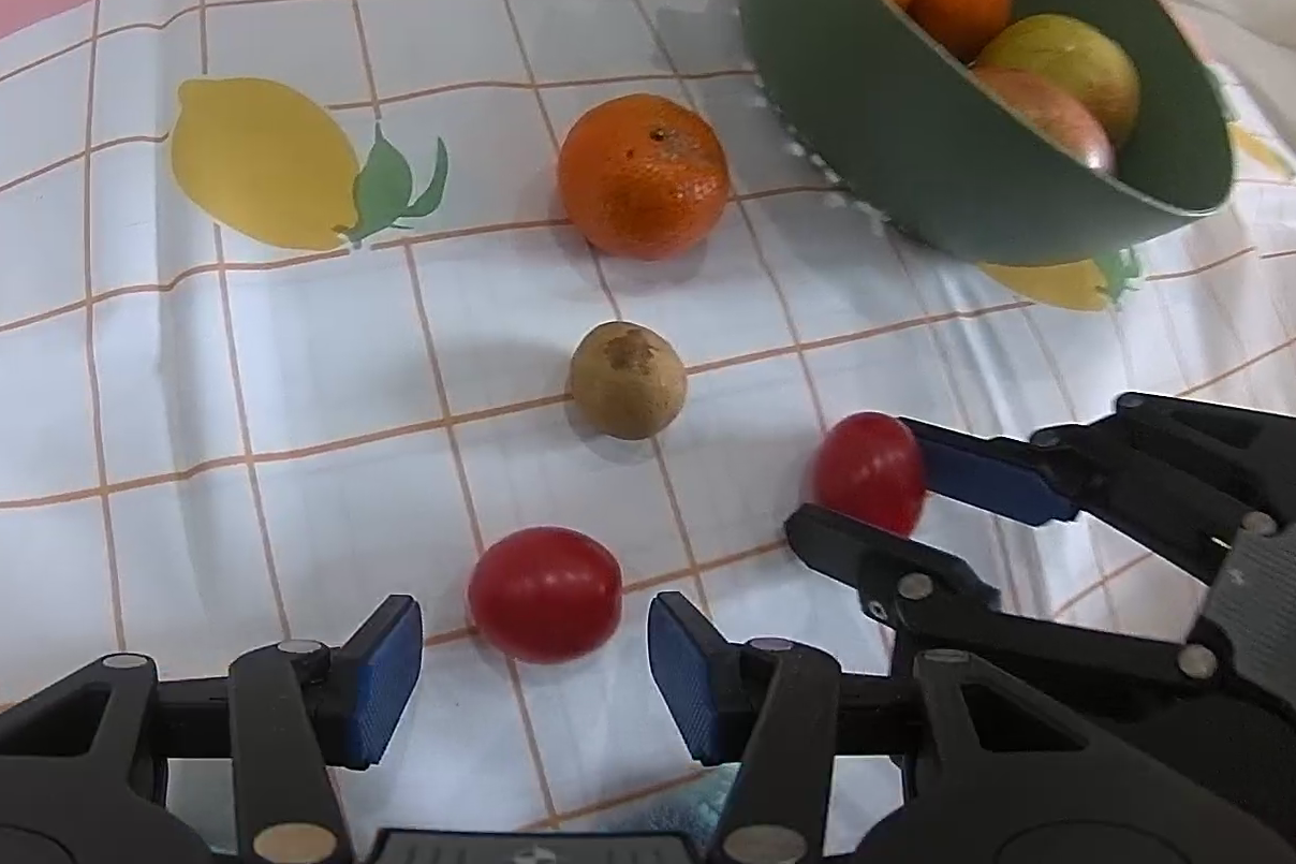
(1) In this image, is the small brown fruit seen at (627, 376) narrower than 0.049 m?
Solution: Yes.
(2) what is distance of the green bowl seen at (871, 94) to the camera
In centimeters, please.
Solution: Roughly 18.1 cm from the viewpoint.
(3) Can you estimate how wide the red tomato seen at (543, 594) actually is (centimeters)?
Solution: Just about 3.3 cm.
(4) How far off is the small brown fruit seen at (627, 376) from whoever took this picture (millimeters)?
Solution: Its depth is about 180 mm.
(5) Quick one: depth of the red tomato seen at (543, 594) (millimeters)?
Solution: 163 mm.
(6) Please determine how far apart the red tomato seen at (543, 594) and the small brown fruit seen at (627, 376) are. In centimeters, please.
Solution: approx 5.2 cm
